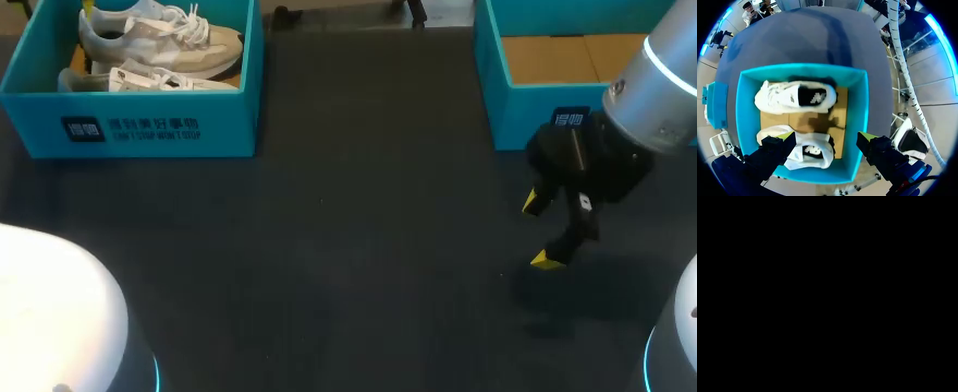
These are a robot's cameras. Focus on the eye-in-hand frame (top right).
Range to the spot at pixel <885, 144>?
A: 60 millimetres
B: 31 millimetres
A: 60 millimetres
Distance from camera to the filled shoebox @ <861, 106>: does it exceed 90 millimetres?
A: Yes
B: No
A: Yes
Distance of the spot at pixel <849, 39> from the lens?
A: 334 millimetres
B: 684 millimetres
A: 334 millimetres
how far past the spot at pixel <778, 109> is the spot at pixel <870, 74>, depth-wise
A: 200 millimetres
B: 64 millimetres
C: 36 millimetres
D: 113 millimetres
D: 113 millimetres
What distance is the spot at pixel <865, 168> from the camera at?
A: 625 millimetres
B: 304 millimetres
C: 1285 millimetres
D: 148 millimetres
B: 304 millimetres
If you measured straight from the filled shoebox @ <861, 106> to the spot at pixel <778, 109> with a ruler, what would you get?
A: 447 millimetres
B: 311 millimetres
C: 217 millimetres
C: 217 millimetres
